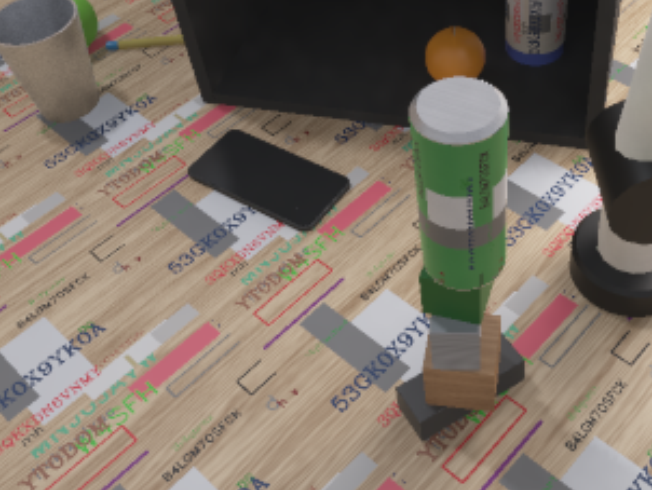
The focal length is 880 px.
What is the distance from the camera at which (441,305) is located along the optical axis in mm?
575

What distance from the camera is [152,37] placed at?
1.028m

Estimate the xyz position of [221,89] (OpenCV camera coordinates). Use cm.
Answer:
(-11.1, -16.7, 94.4)

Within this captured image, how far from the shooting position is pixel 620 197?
607 millimetres

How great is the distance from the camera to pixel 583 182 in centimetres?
80.9

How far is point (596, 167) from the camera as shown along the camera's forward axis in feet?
2.121

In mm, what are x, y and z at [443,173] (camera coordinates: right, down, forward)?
(63, -38, 467)

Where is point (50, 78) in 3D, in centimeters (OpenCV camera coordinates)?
(-27.9, -17.0, 91.1)

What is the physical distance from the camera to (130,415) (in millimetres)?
722

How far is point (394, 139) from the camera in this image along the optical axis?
0.881 m

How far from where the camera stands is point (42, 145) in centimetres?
94.6

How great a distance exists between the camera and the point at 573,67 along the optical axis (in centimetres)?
89.2
